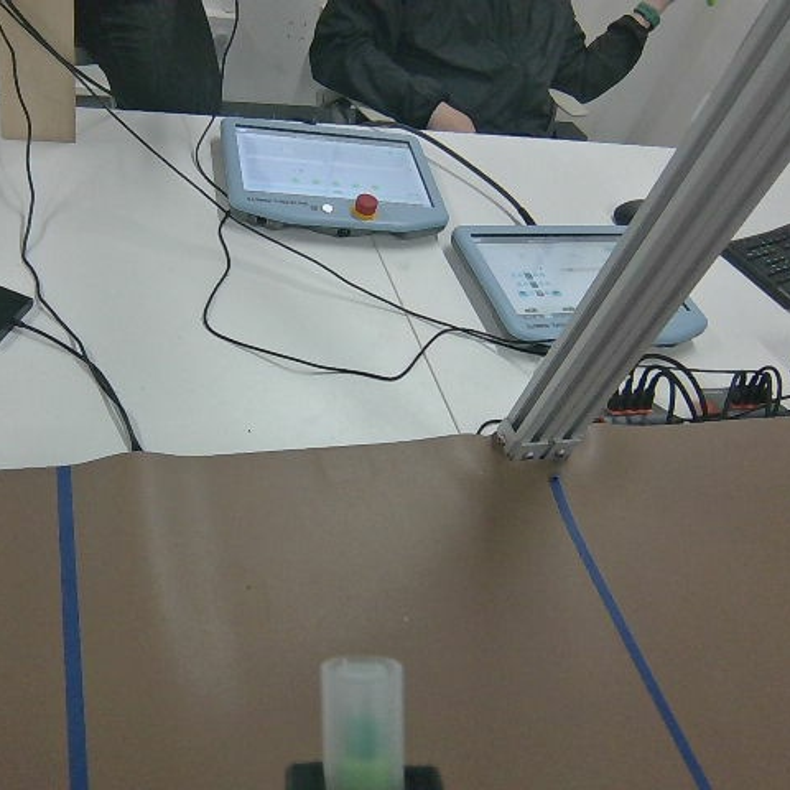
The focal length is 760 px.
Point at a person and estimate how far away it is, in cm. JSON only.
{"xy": [474, 58], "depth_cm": 154.0}
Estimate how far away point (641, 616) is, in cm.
59.0
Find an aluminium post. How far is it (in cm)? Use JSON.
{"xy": [655, 247], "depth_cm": 49.4}
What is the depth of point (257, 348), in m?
0.845
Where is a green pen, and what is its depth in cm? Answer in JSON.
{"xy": [362, 724], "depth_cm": 14.6}
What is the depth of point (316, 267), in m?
0.956
